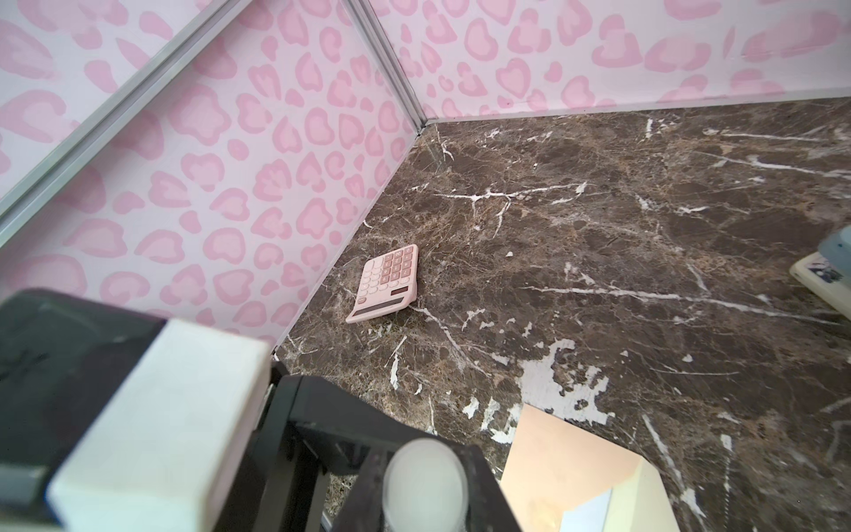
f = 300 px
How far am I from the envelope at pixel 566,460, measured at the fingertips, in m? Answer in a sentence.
The gap between the jaw tips and the envelope at pixel 566,460 is about 0.285m.

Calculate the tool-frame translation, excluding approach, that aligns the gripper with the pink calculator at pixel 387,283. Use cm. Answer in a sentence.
In gripper coordinates, pointing the fingers straight at the pink calculator at pixel 387,283 calls for a shift of 5.7cm to the left and 16.9cm down.

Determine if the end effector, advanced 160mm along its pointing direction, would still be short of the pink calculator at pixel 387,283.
Yes.

